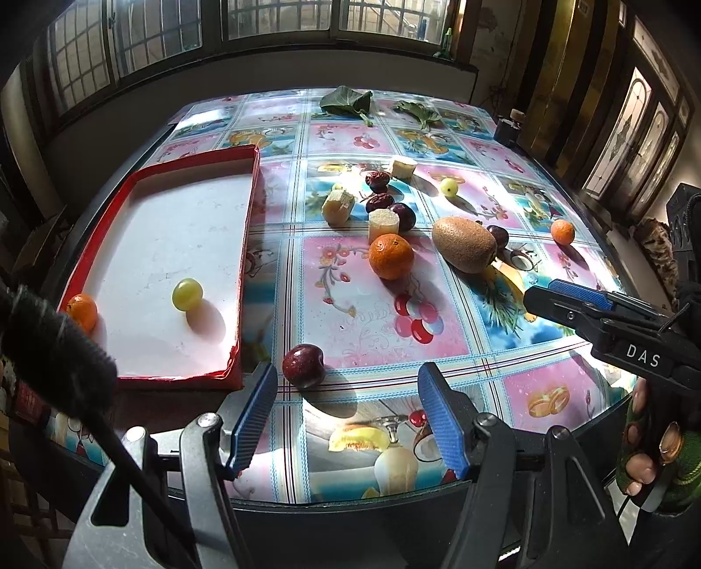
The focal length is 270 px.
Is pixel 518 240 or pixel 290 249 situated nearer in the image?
pixel 290 249

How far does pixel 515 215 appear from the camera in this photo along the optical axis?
0.299 meters

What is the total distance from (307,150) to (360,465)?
0.375 m

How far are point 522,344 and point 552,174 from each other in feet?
1.470

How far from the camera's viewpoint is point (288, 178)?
0.980 ft

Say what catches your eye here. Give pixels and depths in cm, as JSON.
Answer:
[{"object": "table", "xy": [373, 331], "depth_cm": 19.5}, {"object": "red tray", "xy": [192, 376], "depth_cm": 13.1}]

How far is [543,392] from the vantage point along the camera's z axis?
166mm

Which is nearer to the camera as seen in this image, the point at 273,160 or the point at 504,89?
the point at 273,160

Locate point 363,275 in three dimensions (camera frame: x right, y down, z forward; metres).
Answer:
(0.013, -0.017, 0.223)

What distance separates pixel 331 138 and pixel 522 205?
30.6 cm

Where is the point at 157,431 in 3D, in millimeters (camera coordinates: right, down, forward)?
(-132, 94, 134)

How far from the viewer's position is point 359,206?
276 mm

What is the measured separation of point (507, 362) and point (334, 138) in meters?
0.382

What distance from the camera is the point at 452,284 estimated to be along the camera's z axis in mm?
225

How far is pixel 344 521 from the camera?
114 mm

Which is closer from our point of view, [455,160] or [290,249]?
[290,249]

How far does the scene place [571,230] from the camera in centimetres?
25.0

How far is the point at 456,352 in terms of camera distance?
18.7 centimetres
